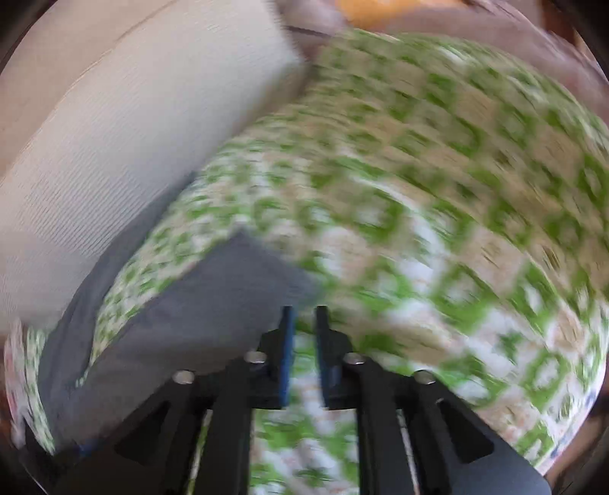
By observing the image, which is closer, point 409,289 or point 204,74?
point 409,289

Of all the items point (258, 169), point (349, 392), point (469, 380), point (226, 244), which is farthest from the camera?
point (258, 169)

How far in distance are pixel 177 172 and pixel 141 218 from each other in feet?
0.406

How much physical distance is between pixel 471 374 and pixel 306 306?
131mm

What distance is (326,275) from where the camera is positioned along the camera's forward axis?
0.183 m

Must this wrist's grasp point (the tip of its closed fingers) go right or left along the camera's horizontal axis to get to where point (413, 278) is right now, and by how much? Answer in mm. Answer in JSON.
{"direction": "right", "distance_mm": 77}

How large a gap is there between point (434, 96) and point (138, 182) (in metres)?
0.520

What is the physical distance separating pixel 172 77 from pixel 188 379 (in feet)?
1.522

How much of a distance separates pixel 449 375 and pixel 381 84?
0.330m

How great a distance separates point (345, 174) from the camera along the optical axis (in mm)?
229

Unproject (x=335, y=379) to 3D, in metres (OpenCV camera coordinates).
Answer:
(0.012, 0.046, 0.075)

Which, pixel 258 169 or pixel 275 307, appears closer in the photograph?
pixel 275 307

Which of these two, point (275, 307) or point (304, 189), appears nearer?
point (275, 307)

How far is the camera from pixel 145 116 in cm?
30.5

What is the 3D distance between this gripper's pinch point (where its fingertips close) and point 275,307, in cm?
5.6

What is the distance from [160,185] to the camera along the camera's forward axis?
0.407m

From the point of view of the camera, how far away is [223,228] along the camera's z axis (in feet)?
0.837

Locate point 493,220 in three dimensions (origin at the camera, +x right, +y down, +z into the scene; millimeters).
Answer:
(152, -24, 139)

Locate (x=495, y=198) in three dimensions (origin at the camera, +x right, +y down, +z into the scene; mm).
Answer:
(161, -44, 142)

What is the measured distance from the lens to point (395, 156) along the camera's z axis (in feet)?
0.696

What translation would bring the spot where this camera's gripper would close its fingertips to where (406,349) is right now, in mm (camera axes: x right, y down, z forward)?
(66, 27, 0)

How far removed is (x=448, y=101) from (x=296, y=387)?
1.006ft

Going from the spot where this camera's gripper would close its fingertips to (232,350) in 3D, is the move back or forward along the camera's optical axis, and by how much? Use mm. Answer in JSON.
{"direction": "forward", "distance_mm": 39}

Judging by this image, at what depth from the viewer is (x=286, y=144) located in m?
0.299

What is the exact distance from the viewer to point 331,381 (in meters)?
0.074

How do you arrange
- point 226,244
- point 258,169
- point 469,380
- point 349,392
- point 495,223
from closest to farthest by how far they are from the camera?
point 349,392, point 469,380, point 495,223, point 226,244, point 258,169

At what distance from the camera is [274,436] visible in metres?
0.133
